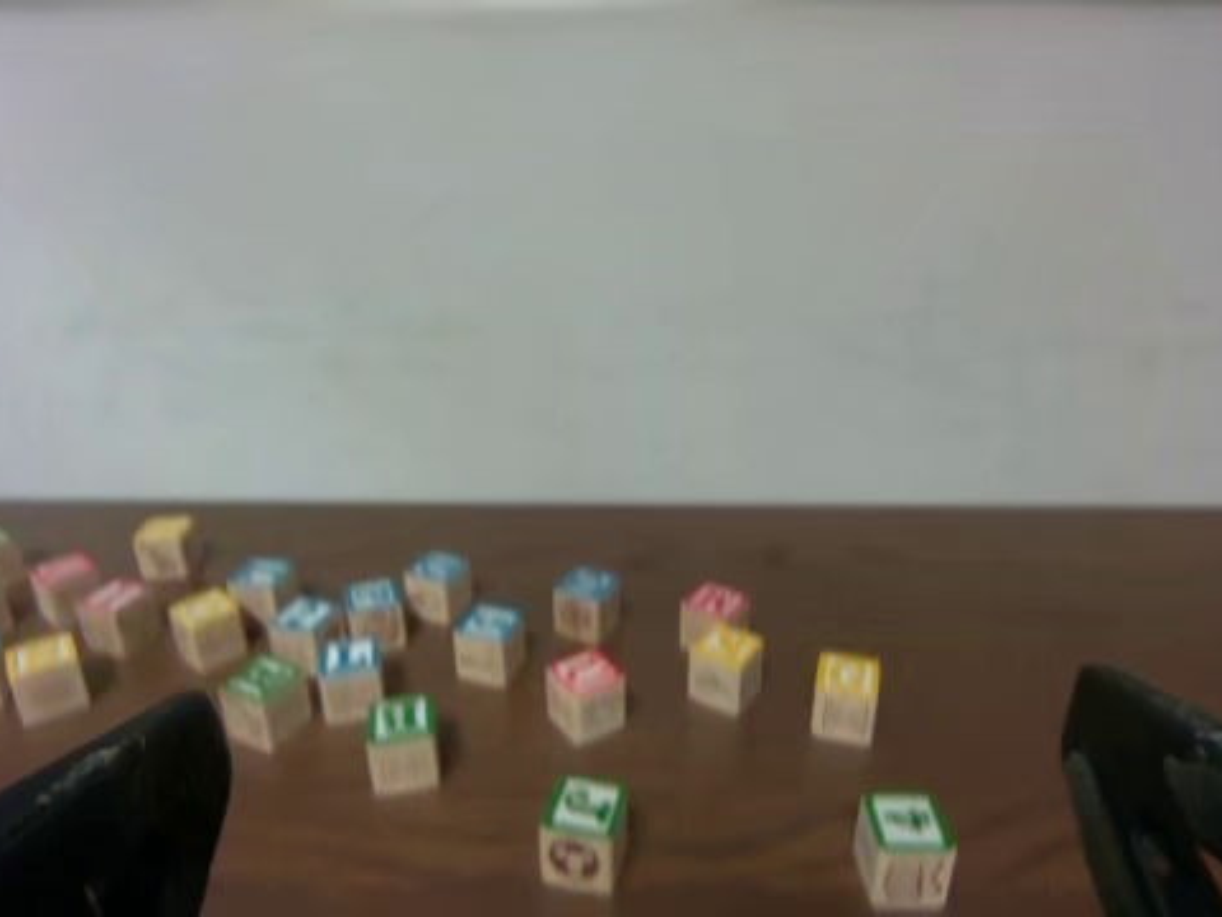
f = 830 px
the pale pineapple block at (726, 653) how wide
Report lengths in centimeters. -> 3.6 centimeters
